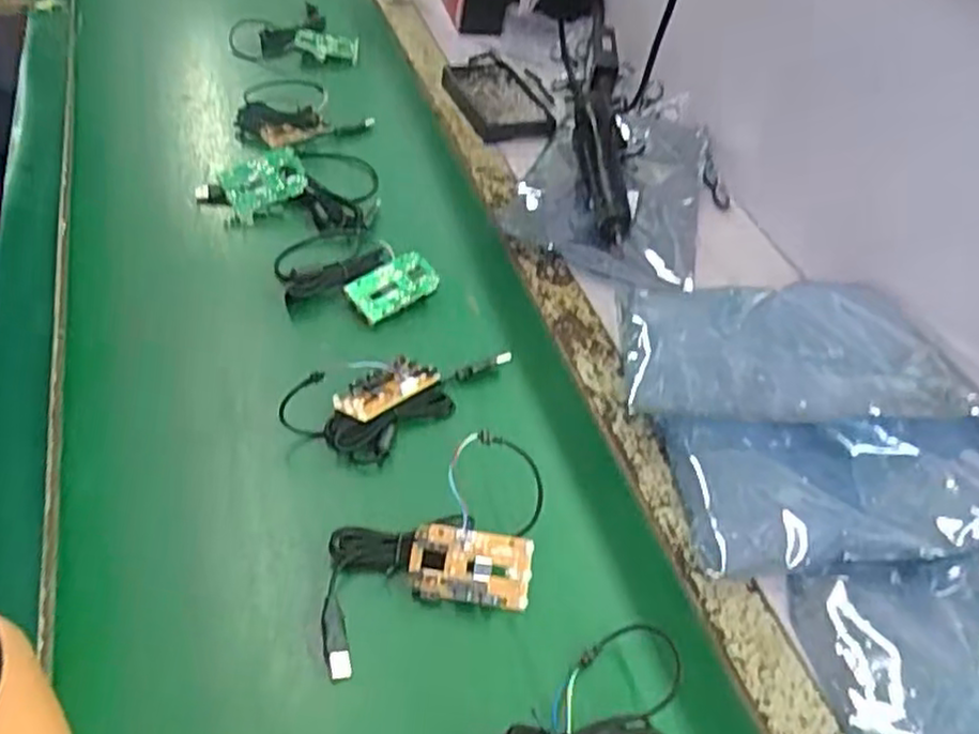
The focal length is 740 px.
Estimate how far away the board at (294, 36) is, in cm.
97.1
